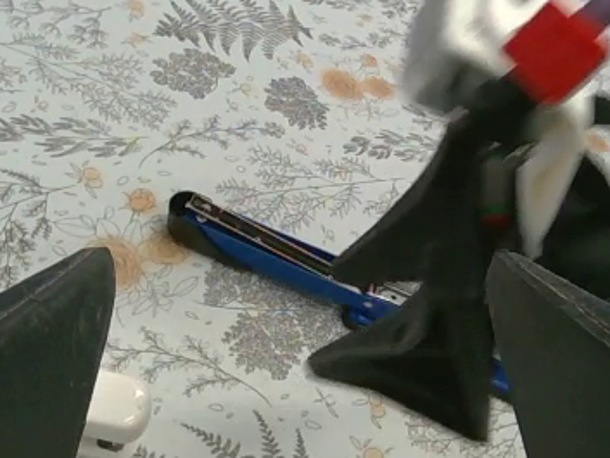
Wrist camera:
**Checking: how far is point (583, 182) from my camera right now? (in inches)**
8.6 inches

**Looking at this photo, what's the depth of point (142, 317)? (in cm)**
41.0 centimeters

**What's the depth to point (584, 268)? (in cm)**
21.3 centimeters

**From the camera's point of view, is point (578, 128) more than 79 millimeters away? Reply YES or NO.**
YES

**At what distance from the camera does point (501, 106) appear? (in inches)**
6.6 inches

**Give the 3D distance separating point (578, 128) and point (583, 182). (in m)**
0.054 meters

